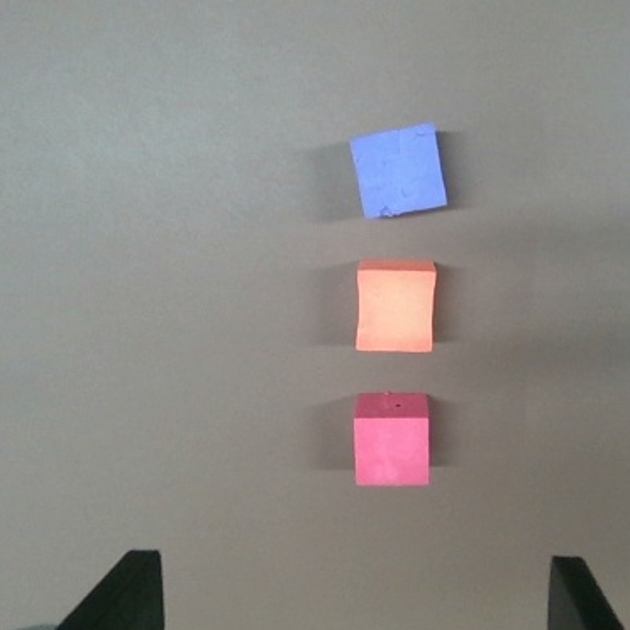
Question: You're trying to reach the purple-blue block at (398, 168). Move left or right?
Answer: I'm going with right.

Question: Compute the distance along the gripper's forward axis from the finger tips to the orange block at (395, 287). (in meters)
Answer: Around 0.343m to go.

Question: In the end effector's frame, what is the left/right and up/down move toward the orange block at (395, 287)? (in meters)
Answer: In the gripper's own frame, pointing the fingers straight at the orange block at (395, 287) calls for a shift of 0.008m to the right and 0.077m up.

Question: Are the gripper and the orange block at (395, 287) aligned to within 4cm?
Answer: No.

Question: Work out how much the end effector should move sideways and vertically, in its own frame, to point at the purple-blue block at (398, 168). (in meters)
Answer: It's 0.010m to the right and 0.163m up in the gripper's frame.

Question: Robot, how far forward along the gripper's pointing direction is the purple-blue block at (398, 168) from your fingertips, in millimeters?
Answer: Estimated 326mm.

